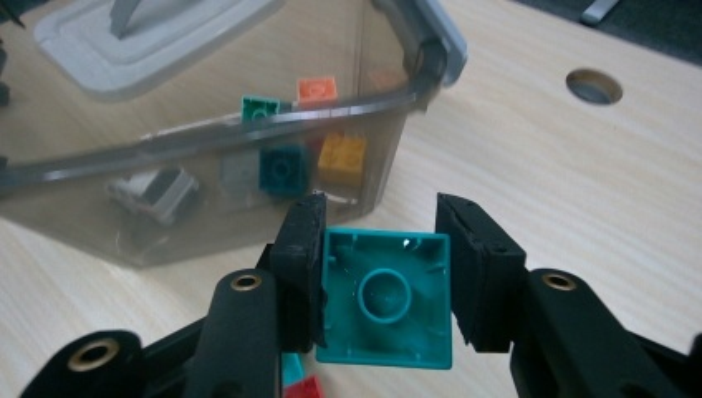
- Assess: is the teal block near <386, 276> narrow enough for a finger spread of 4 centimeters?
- Yes.
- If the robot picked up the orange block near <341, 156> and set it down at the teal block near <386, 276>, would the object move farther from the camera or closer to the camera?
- Closer.
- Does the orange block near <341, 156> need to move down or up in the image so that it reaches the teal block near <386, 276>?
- Down.
